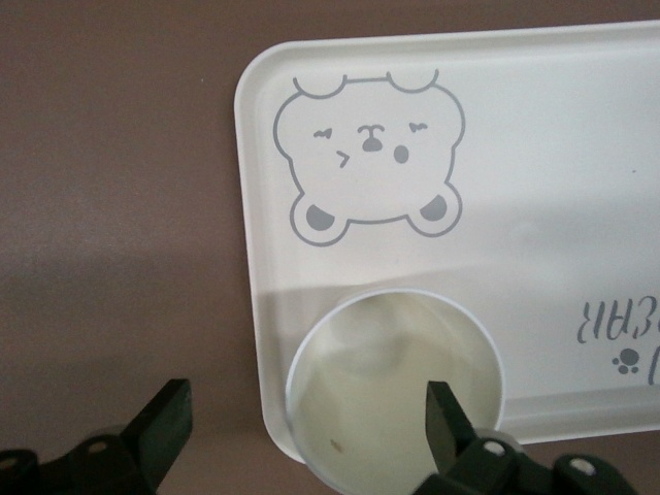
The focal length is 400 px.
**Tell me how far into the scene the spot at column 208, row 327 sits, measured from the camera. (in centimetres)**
21.8

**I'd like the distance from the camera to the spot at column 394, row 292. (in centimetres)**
21.4

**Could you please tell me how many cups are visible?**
There is one cup visible.

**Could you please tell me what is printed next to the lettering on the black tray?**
The tray is actually white, and a grey paw print appears next to the lettering.

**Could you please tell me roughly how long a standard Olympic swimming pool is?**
A standard Olympic swimming pool is 50 metres long.

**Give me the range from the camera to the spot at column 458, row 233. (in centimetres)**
22.0

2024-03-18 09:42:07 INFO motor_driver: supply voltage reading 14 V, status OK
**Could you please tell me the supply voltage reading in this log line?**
14 V

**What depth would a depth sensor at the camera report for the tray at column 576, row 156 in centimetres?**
22.1

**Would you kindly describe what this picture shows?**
A white cup sits at the edge of a white tray decorated with a cartoon animal face, on a brown surface, with two black gripper fingers in the foreground.

